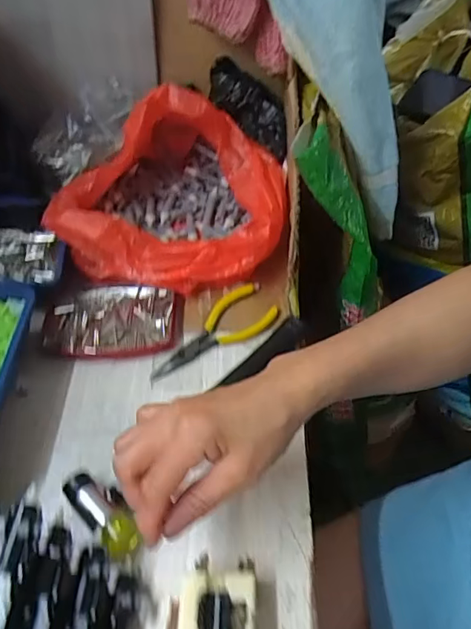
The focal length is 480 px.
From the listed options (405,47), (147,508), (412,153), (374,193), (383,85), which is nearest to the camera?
(147,508)

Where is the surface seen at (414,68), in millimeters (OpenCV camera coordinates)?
(232, -320, 619)

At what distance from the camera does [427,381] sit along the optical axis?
1.159 ft

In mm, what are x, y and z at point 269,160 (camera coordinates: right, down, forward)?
(36, -167, 517)

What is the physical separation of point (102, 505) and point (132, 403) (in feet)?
0.30

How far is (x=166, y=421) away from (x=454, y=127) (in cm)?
42.0

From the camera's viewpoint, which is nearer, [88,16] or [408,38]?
[88,16]

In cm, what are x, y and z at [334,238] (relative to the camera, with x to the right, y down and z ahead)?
(12.4, -9.5, 59.8)

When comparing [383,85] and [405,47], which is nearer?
[383,85]

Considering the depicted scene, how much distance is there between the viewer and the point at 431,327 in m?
0.33

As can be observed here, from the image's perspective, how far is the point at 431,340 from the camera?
0.33 m

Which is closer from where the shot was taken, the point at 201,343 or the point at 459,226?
the point at 201,343

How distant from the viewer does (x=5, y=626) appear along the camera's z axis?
24.1 centimetres

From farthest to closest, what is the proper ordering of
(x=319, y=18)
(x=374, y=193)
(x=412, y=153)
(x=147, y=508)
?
(x=412, y=153) > (x=374, y=193) > (x=319, y=18) > (x=147, y=508)

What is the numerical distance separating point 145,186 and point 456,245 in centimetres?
37.5

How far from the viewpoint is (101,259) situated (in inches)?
17.40

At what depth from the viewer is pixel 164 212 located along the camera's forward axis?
54.1 centimetres

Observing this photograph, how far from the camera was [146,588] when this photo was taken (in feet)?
1.03

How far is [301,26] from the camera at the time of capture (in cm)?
37.9

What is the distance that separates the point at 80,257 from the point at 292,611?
339 millimetres

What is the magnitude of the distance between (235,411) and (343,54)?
0.30 metres

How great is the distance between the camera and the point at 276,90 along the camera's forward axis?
53.2cm

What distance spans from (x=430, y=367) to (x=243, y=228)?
0.22 metres
